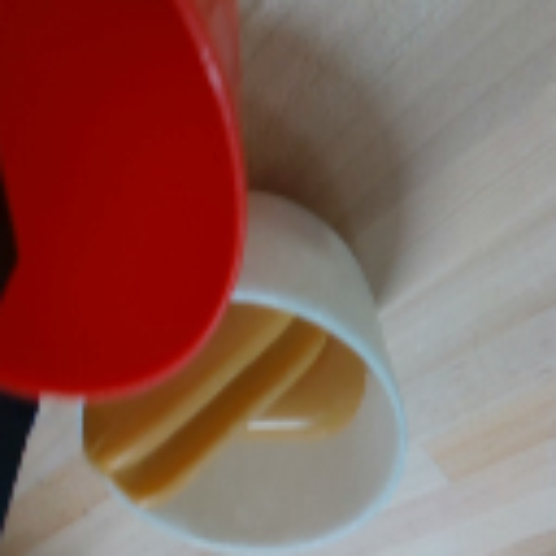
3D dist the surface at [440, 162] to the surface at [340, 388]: 7 cm
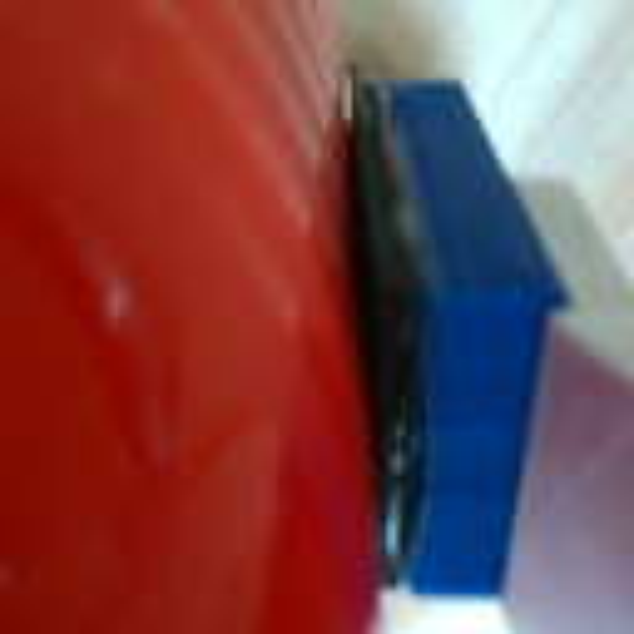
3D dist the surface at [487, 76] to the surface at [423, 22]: 4 cm
